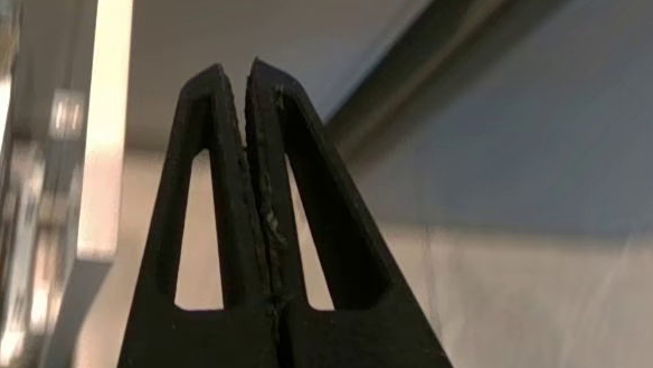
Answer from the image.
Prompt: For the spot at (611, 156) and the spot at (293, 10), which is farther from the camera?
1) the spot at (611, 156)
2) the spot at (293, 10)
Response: 1)

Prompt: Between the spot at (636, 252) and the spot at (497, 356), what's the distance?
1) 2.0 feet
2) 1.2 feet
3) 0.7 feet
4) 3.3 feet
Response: 2)

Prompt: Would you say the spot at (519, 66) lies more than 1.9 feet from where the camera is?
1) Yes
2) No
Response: 1)

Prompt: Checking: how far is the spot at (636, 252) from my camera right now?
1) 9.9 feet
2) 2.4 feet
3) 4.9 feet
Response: 3)

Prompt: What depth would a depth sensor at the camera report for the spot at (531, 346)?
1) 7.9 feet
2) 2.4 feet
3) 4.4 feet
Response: 3)

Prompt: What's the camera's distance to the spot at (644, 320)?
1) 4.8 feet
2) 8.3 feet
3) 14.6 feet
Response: 1)

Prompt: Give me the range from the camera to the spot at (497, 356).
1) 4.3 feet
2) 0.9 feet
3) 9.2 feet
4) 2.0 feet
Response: 1)

